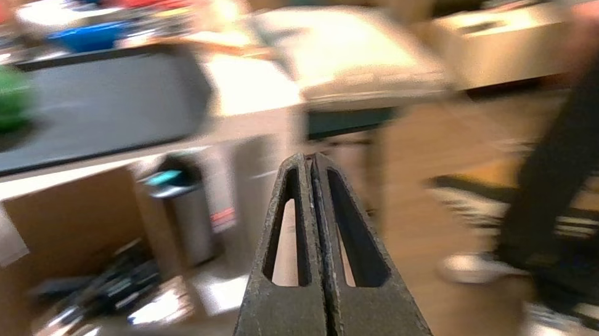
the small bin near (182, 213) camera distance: 113 centimeters
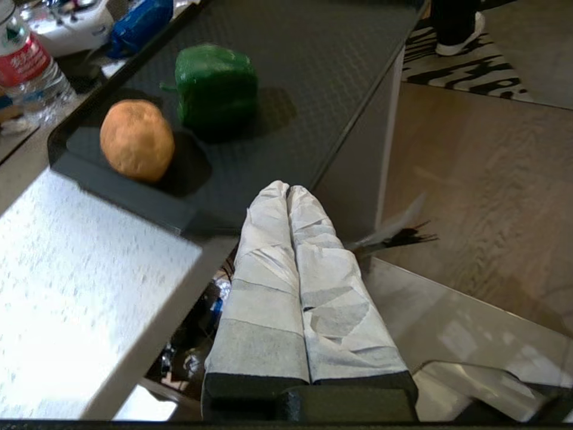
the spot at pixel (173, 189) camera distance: 35 centimeters
